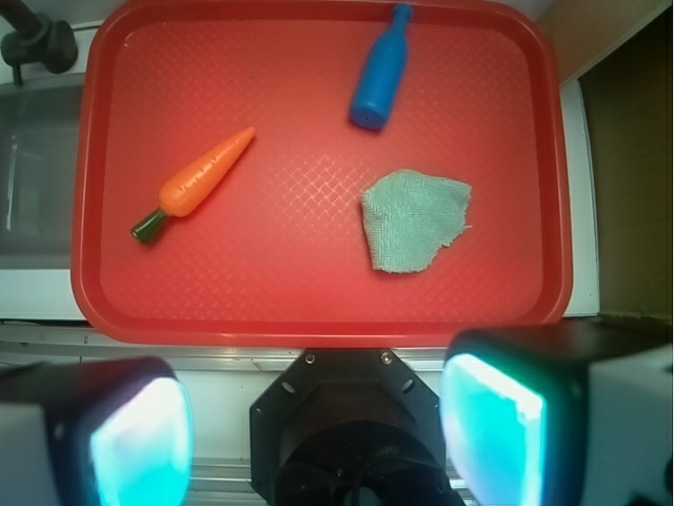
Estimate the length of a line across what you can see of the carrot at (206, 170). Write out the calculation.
Actual size: about 12.4 cm
Opposite edges: (137, 239), (249, 128)
Size in pixels = sqrt((249 - 137)^2 + (239 - 128)^2) = 158 px
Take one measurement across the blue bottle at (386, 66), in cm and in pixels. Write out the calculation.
Actual size: about 3.2 cm
Opposite edges: (366, 60), (403, 72)
Size in pixels = sqrt((403 - 366)^2 + (72 - 60)^2) = 39 px
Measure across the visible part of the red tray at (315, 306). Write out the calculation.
Actual size: about 40.1 cm
Opposite edges: (77, 173), (565, 173)
Size in pixels = 565 - 77 = 488 px
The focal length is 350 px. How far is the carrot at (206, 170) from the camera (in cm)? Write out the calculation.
Depth = focal length * actual size / size in pixels = 350 * 12.4 / 158 = 27.5 cm
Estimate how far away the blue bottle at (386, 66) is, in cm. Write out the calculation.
Depth = focal length * actual size / size in pixels = 350 * 3.2 / 39 = 28.7 cm
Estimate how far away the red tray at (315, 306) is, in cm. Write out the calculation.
Depth = focal length * actual size / size in pixels = 350 * 40.1 / 488 = 28.8 cm
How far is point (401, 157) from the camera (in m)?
0.288
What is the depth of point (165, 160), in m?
0.282
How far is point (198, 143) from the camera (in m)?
0.284
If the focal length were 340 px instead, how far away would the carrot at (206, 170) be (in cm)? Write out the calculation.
Depth = focal length * actual size / size in pixels = 340 * 12.4 / 158 = 26.7 cm
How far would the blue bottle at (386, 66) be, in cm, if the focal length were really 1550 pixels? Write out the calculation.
Depth = focal length * actual size / size in pixels = 1550 * 3.2 / 39 = 127.2 cm
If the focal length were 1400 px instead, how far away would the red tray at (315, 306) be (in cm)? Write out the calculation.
Depth = focal length * actual size / size in pixels = 1400 * 40.1 / 488 = 115.0 cm
